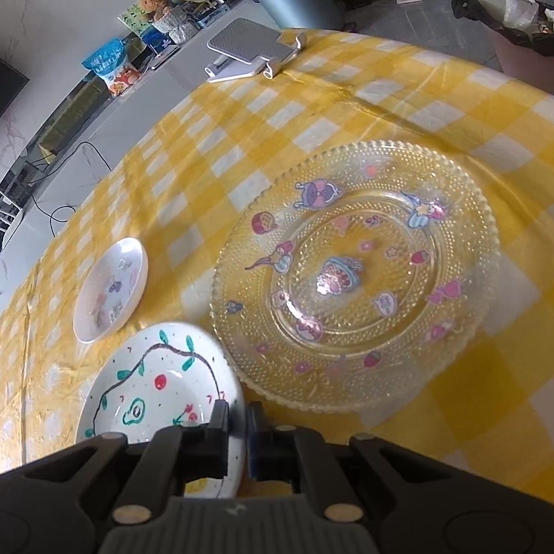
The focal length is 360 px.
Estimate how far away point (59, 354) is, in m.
0.327
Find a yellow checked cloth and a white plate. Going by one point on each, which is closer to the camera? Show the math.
Yellow checked cloth: pixel (529, 409), depth: about 9.6 cm
White plate: pixel (114, 283), depth: about 30.0 cm
Depths: 9.6 < 30.0
Closer: yellow checked cloth
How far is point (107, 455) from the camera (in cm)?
7.8
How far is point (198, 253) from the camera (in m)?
0.250
